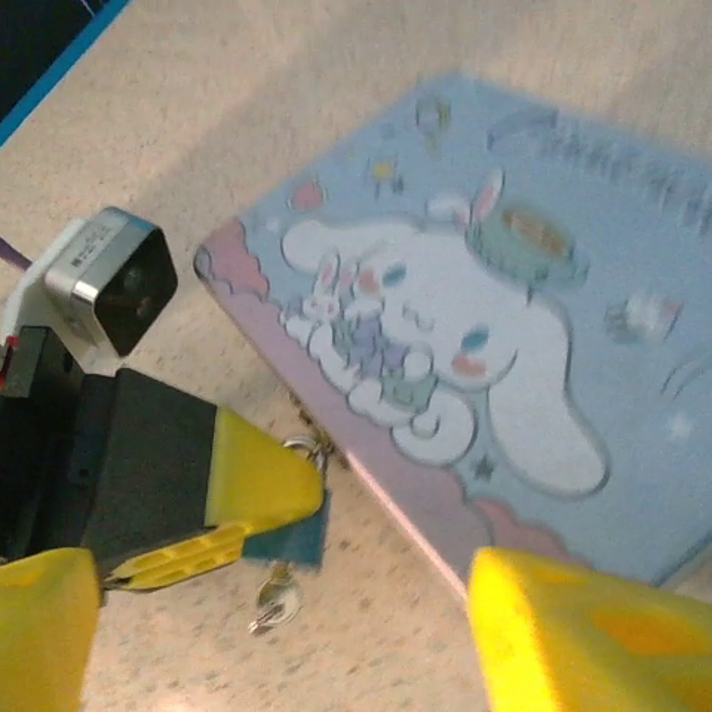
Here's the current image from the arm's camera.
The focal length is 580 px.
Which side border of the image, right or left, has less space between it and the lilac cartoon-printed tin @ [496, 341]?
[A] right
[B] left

A

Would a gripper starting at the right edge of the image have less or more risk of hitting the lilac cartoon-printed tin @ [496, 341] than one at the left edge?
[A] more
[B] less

A

